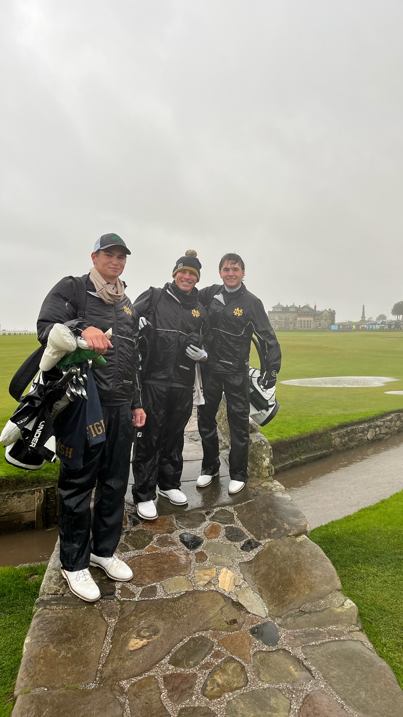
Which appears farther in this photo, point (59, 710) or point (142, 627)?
point (142, 627)

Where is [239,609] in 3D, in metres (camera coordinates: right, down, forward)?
(0.30, 1.98, 3.21)

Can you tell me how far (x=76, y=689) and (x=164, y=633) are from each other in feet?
2.27

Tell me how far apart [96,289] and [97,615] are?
2449 mm

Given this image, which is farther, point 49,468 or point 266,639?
point 49,468

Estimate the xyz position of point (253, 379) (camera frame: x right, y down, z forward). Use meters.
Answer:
(0.75, 0.31, 5.79)

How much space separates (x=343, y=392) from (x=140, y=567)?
536 inches

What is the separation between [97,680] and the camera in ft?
8.10

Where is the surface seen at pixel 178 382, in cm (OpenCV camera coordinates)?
(-26, 27, 453)

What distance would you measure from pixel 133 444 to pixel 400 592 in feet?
10.4

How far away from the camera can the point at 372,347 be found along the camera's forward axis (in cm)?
3662

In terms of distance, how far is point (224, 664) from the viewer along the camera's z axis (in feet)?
8.61

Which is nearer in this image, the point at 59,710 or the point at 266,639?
the point at 59,710

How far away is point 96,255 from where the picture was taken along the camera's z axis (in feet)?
10.7

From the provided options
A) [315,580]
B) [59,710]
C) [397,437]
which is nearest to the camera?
[59,710]

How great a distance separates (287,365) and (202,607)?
22.5 meters

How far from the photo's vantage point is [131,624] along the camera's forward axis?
296 centimetres

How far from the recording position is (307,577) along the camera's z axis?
354cm

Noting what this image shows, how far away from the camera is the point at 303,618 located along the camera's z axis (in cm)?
311

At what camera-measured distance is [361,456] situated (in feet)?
34.2

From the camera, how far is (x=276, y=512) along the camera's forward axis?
14.8 ft

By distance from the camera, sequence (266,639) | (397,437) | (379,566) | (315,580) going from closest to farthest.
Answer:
(266,639)
(315,580)
(379,566)
(397,437)

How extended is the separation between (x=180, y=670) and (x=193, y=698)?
0.21 meters
